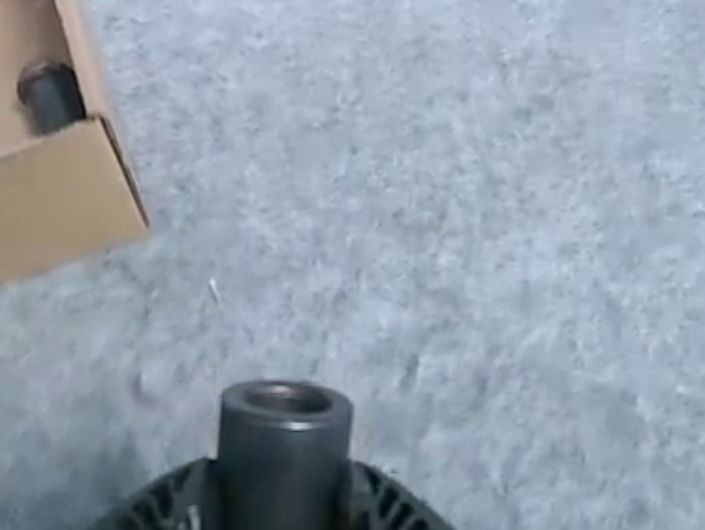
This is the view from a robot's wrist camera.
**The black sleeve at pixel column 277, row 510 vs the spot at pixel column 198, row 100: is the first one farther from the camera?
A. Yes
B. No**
B

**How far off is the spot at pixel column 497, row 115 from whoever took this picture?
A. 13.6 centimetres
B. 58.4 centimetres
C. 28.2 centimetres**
C

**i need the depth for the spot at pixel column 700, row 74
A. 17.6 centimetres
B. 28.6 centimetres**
B

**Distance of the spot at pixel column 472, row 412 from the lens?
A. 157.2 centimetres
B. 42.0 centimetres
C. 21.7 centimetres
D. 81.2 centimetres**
C

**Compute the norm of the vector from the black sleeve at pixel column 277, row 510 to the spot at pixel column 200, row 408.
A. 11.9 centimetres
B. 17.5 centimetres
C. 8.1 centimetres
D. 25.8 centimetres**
A

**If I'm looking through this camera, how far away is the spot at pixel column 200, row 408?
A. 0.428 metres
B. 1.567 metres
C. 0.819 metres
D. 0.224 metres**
D

